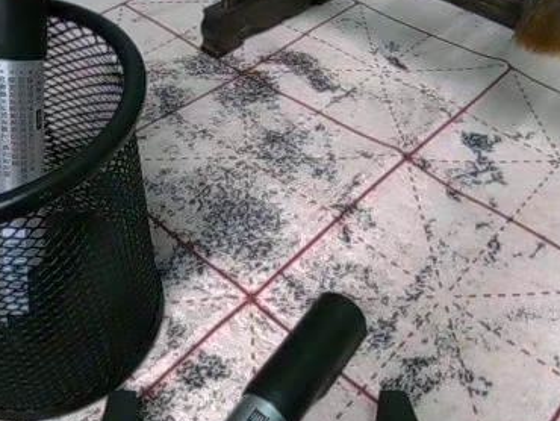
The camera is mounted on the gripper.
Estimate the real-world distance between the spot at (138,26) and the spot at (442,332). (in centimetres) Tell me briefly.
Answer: approx 23.5 cm
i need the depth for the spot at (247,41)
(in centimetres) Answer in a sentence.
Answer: I'd estimate 33.1 cm.
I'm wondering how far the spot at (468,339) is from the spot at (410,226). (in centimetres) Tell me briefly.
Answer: Around 5.3 cm, point to point.
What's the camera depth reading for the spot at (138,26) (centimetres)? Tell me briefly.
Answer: Looks like 33.5 cm.
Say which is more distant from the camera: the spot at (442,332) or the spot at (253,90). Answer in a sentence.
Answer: I'd go with the spot at (253,90).
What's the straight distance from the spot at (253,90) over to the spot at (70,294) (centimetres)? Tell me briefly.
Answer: Approximately 17.7 cm.
